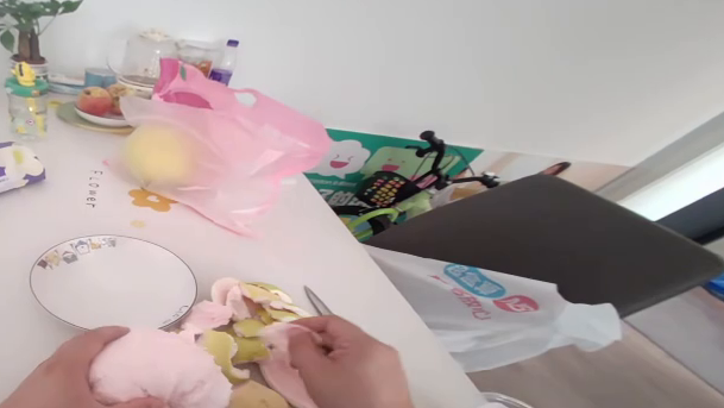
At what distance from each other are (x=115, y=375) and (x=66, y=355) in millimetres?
45

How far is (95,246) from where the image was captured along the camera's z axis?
0.424m

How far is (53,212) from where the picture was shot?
478 millimetres

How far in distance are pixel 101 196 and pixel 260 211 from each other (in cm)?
28.4

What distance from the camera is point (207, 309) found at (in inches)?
15.81

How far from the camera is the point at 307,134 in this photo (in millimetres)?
594

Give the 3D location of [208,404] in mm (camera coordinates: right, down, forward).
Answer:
(-90, 196, 245)

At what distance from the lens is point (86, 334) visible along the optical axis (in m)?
0.229

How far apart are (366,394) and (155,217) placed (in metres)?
0.489

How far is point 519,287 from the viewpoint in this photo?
0.923 meters

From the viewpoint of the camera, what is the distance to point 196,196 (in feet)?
2.028

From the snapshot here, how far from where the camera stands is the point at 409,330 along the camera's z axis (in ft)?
1.943

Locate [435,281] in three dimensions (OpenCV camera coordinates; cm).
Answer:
(14.4, 21.1, 94.9)

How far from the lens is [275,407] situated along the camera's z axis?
348mm

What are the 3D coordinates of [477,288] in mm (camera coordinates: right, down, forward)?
(211, 228, 954)

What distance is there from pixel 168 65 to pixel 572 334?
35.57 inches
